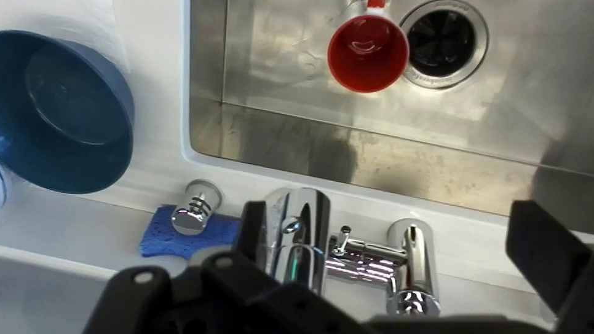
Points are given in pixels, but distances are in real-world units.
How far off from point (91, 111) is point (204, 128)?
0.14 metres

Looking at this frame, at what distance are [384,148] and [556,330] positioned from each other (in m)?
0.57

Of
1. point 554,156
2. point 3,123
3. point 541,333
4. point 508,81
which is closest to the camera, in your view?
point 541,333

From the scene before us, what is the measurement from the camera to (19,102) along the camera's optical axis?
1.620ft

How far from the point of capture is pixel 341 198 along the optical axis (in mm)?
533

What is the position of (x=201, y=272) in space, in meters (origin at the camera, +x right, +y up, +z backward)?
(-0.024, -0.026, -0.114)

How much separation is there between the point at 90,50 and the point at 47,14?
54 millimetres

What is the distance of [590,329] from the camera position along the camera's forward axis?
83mm

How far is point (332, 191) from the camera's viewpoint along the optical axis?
0.53 m

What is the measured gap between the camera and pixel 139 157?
534 mm

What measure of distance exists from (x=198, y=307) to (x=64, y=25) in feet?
1.44

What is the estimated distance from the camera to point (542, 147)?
0.65m

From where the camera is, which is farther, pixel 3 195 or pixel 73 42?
pixel 3 195

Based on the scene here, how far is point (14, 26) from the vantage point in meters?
0.47

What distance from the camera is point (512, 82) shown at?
601mm

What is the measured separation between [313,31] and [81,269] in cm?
40.5

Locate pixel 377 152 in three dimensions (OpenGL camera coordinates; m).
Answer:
(0.113, 0.020, -0.631)

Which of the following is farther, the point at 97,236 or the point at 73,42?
the point at 97,236

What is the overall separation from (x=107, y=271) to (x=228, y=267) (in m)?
0.44

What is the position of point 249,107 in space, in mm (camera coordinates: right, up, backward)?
(-71, 90, -678)

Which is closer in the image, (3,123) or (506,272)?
(3,123)

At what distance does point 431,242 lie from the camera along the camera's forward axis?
1.709 ft

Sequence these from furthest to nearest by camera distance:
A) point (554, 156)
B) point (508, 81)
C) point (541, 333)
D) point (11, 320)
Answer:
point (554, 156) → point (508, 81) → point (11, 320) → point (541, 333)
